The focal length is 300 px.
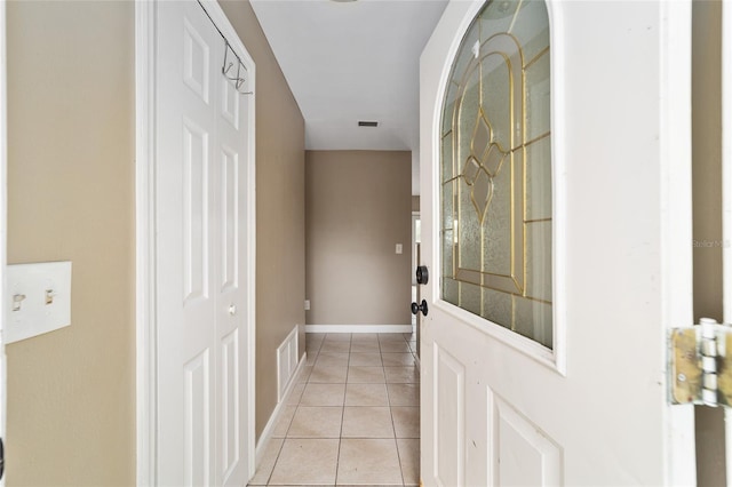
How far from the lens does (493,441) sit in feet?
2.44

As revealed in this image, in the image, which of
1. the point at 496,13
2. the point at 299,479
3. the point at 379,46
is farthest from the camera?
the point at 379,46

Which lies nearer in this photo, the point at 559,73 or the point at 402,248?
the point at 559,73

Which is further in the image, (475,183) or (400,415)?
(400,415)

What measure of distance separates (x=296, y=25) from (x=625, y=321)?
1.91 metres

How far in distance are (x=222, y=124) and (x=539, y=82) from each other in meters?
1.08

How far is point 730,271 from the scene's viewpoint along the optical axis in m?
0.34

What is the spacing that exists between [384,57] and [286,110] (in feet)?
2.63

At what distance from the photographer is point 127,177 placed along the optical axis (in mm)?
709

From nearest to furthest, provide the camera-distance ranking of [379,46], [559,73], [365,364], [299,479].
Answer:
1. [559,73]
2. [299,479]
3. [379,46]
4. [365,364]

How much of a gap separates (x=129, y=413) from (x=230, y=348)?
1.79 feet

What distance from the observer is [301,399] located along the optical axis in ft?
7.25

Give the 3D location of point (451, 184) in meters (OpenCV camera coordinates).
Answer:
(0.30, -0.21, 1.05)

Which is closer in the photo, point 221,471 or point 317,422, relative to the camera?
point 221,471

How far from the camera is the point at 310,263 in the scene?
409 cm

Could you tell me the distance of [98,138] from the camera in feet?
2.04

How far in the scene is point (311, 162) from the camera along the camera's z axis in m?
4.04

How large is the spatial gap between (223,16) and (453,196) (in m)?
1.13

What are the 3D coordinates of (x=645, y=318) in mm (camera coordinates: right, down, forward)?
(373, 100, 395)

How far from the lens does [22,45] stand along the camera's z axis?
483mm

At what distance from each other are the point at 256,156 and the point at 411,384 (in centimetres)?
211

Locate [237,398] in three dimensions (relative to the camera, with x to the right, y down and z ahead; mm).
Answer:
(-571, 688, 1314)

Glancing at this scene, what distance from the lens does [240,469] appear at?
52.7 inches
